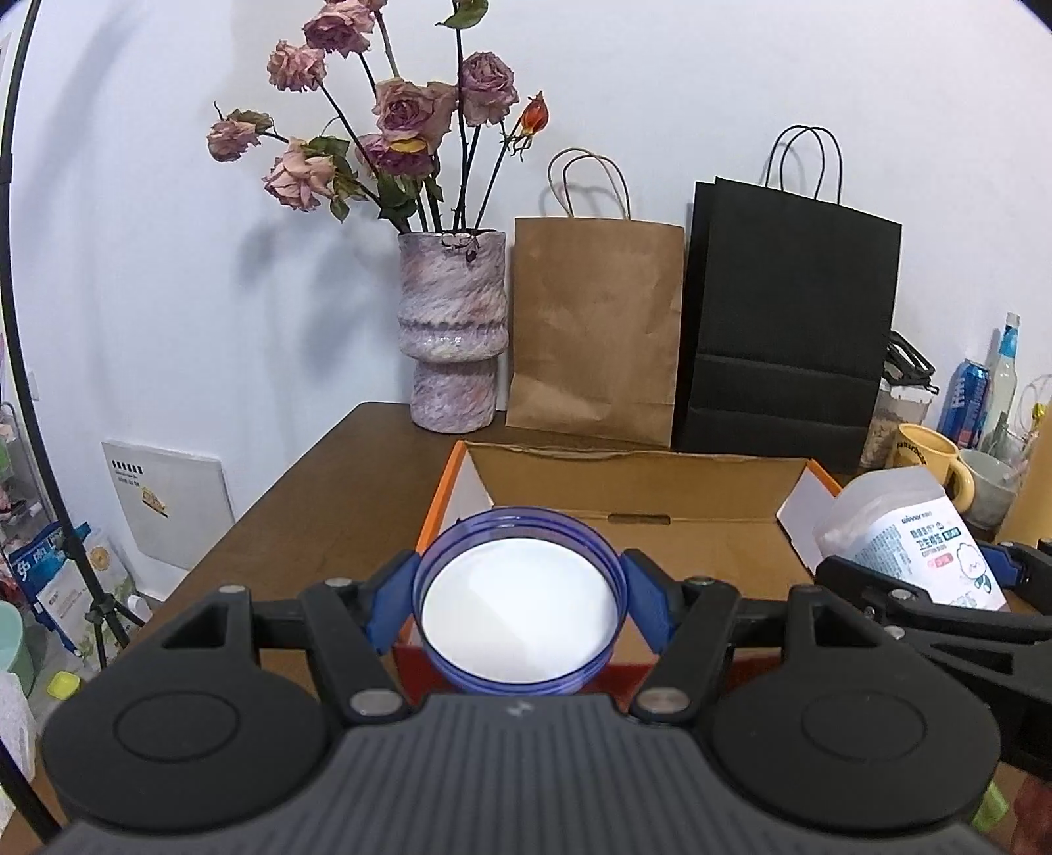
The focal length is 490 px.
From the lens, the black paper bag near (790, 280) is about 19.0 inches away.
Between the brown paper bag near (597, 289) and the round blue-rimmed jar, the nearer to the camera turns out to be the round blue-rimmed jar.
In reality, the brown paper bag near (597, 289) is 8.3 inches wide.
